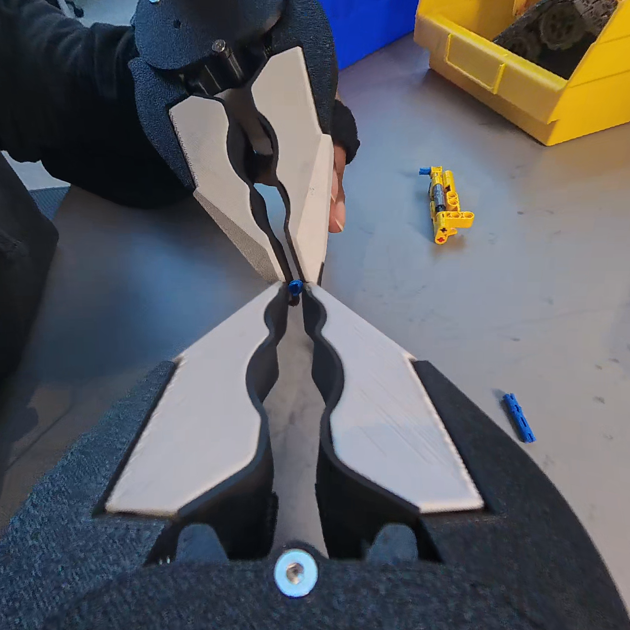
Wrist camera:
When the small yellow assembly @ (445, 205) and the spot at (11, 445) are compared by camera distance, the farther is the small yellow assembly @ (445, 205).
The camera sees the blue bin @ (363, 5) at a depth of 41.3 centimeters.
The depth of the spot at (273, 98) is 16.1 centimeters.
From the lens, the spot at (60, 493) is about 6.3 centimeters away.
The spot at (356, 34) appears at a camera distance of 43.1 centimeters.
